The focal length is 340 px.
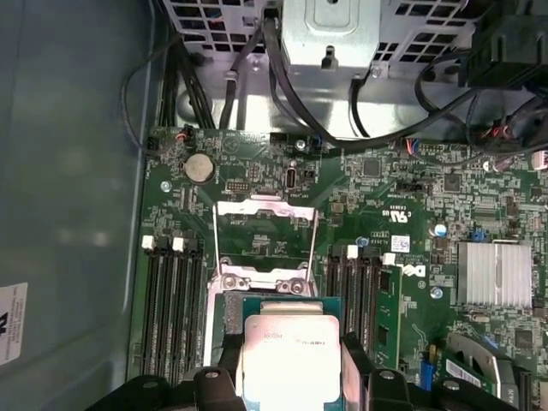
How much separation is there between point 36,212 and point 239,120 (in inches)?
6.27

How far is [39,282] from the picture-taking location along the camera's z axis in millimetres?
145

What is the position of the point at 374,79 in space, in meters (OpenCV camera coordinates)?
(0.080, -0.101, 0.263)

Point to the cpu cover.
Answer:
(264, 210)

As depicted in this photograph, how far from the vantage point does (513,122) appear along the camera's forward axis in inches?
9.26

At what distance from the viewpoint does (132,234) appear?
0.770ft

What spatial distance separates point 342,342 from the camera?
14.2 cm

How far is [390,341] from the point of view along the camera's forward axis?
208 mm

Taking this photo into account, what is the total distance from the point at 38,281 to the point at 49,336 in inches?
1.13

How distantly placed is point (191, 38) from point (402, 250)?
213mm

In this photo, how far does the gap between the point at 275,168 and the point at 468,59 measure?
0.443 feet

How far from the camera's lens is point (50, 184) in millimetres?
149

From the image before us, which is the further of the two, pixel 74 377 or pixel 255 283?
pixel 255 283

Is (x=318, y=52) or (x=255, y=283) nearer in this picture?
(x=318, y=52)

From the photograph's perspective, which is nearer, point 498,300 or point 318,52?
point 318,52

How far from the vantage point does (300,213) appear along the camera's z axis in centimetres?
23.8

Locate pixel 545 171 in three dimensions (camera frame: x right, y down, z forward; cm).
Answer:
(19.6, -2.7, 24.1)

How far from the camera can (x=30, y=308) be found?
0.14 meters
